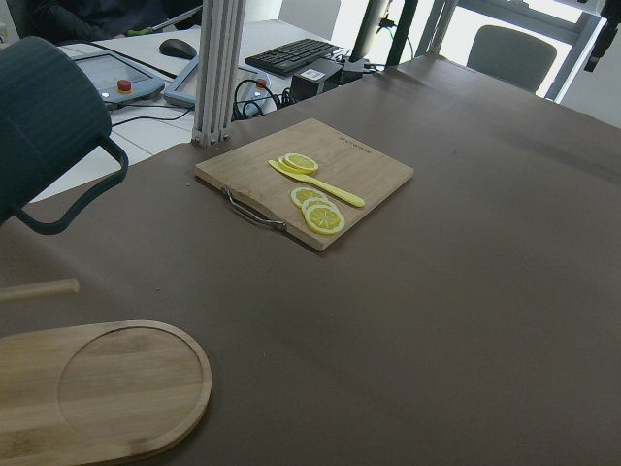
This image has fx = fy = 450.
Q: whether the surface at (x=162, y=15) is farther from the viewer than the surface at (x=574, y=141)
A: yes
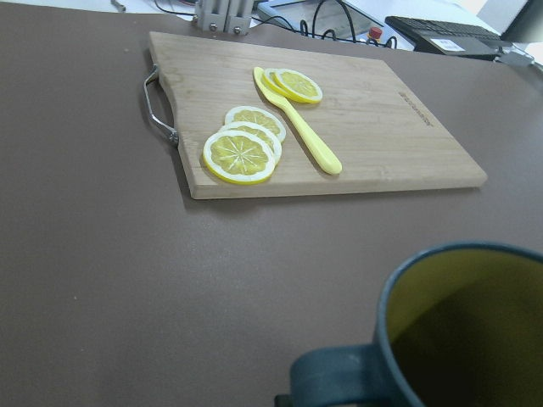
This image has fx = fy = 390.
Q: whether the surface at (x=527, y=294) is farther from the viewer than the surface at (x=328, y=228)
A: no
